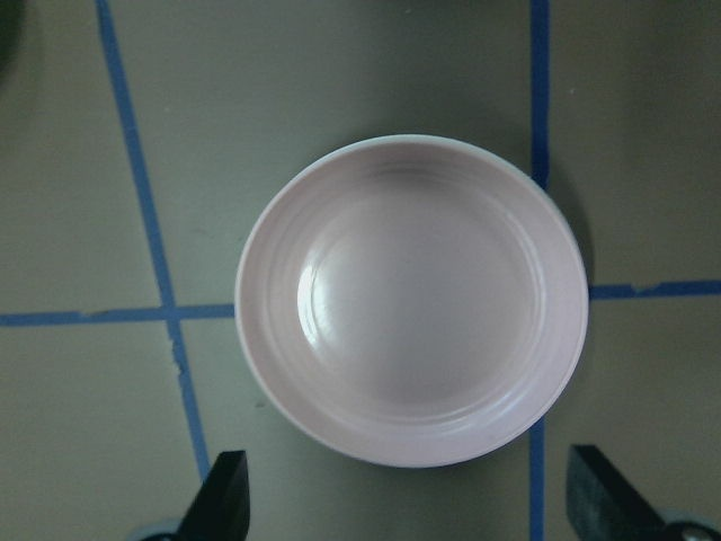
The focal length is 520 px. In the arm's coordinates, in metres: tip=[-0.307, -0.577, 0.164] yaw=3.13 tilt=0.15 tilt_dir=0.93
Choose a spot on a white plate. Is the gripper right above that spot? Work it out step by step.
White plate: at (411, 293)
Where the gripper would land: (408, 300)
Gap right in the image ≈ 0.002 m
Gap up in the image ≈ 0.005 m
Image right, in the arm's axes = (cos(yaw), sin(yaw)) = (cos(3.13), sin(3.13)) = (-1.000, 0.012)
Image up, in the arm's axes = (-sin(yaw), cos(yaw)) = (-0.012, -1.000)
Move = gap right × image right + gap up × image up = 0.002 × (-1.000, 0.012) + 0.005 × (-0.012, -1.000) = (-0.002, -0.005) m
Goal = tip + move = (-0.307, -0.577) + (-0.002, -0.005) = (-0.309, -0.582) m
Length of the move = √((-0.002)² + (-0.005)²) = 0.005 m
Lined up (within 0.02 m)? 0.005 < 0.02, so yes
